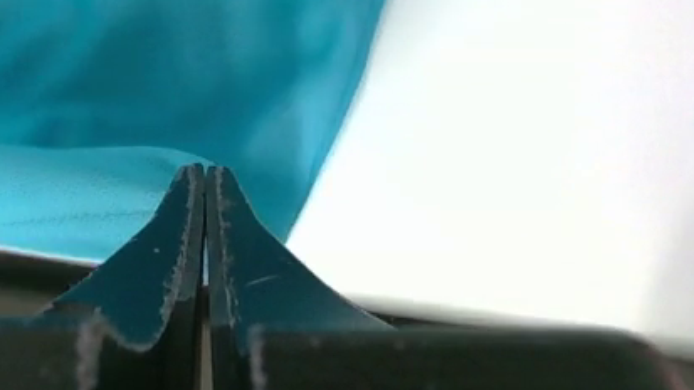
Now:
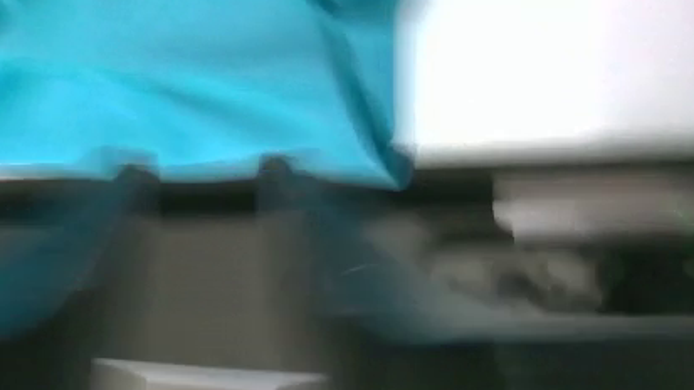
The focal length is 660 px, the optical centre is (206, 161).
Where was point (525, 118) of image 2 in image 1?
[610, 279]
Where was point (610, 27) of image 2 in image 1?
out of view
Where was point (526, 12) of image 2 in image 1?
[635, 188]
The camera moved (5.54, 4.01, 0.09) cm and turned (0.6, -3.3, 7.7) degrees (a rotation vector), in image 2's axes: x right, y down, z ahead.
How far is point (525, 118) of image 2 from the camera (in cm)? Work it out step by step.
In image 1: (610, 279)
Lens distortion: small
With the camera's turn undone = (610, 279) rotated by (-0.6, 3.3, -7.7) degrees = (678, 231)
Disparity in x = 678 - 525 = 153 px
Pixels from centre = 678 - 206 = 472 px
Depth = (focal length * move right - pixels from centre * move ahead) / disparity = (660 * 5.54 - 472 * 0.09) / 153 = (3656.4 - 42.48) / 153 = 3613.92 / 153 = 23.6 cm
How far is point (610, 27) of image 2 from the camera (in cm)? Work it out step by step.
In image 1: out of view, so can't triangulate
Estimated depth ~ 21.2 cm
